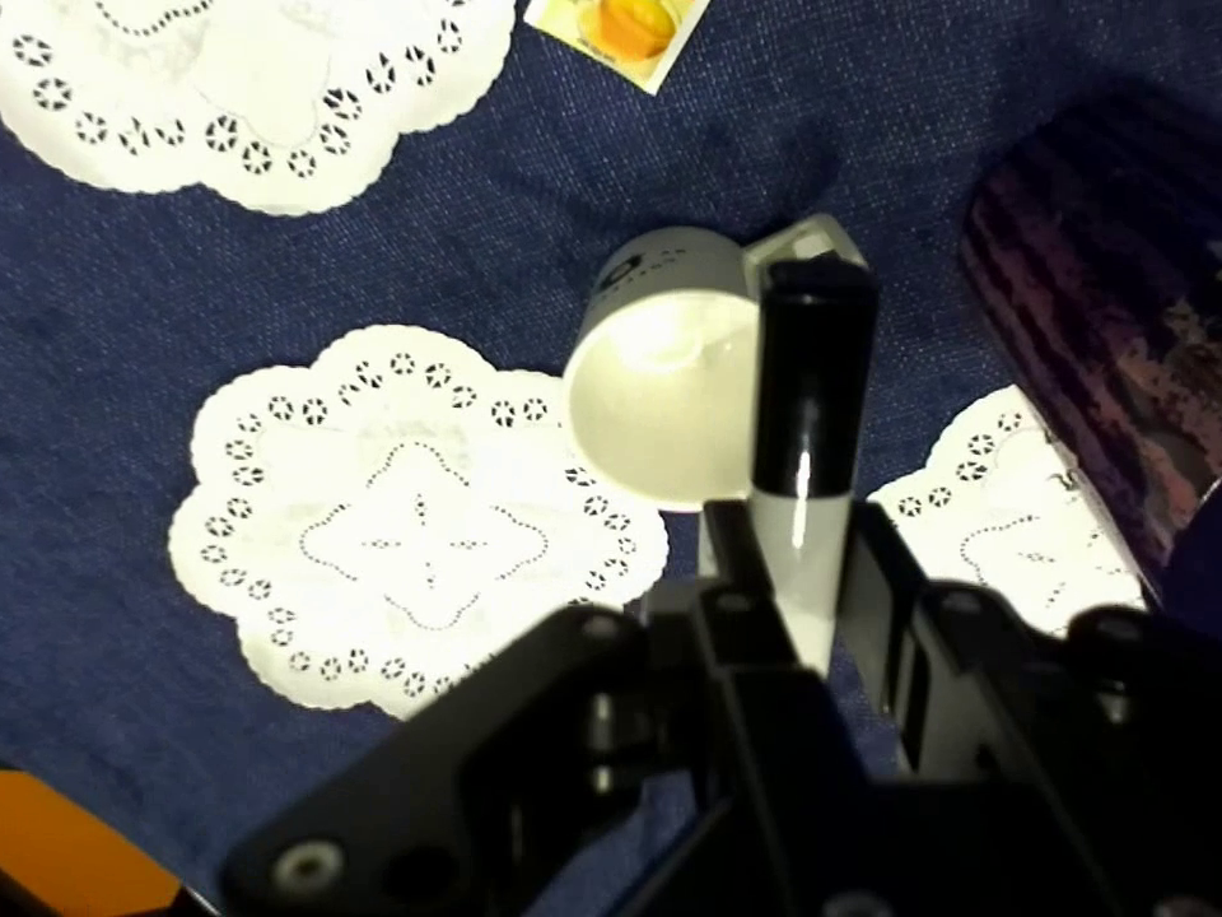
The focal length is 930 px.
### How wide is the black cap, for grasping purposes, in centimeters?
1.7 cm

### how long is the black cap actually, not in the image
I need it in centimeters.
4.0 cm

